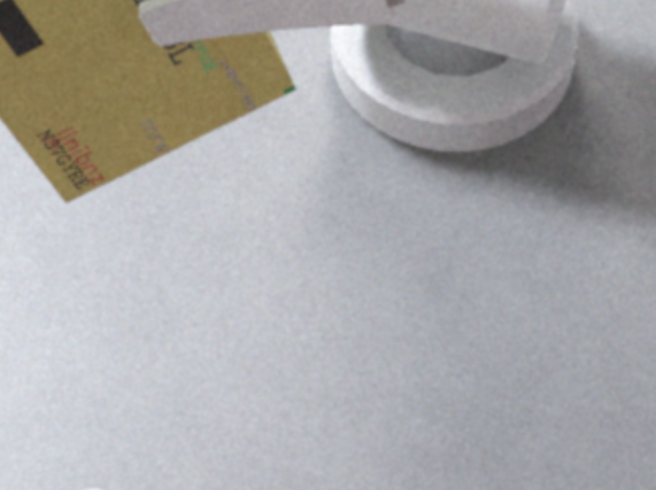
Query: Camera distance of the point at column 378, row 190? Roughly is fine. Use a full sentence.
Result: The depth of the point at column 378, row 190 is 91 cm.
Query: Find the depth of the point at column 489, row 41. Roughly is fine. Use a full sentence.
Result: The distance from the camera to the point at column 489, row 41 is 85 cm.
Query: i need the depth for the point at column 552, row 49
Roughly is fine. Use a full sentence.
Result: The distance between the lens and the point at column 552, row 49 is 91 cm.
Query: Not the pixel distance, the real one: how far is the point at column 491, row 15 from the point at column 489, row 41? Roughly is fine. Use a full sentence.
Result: Measured in 3D, the distance from the point at column 491, row 15 to the point at column 489, row 41 is 2 cm.
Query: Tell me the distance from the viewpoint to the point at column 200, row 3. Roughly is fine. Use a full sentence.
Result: The camera sees the point at column 200, row 3 at a depth of 55 cm.
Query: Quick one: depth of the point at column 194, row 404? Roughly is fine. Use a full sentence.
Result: The depth of the point at column 194, row 404 is 84 cm.
